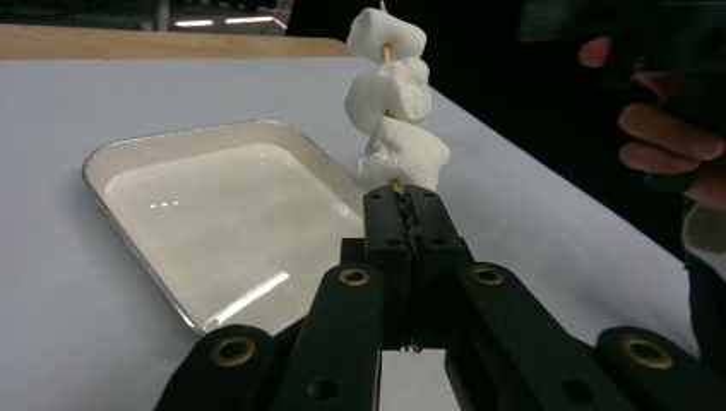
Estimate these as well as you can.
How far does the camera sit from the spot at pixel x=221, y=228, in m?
0.219
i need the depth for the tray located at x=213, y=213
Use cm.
22.5
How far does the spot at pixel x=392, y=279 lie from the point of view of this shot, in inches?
3.1
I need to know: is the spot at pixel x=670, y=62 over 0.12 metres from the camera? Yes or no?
Yes.
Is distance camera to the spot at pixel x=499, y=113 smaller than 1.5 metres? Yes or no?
Yes.
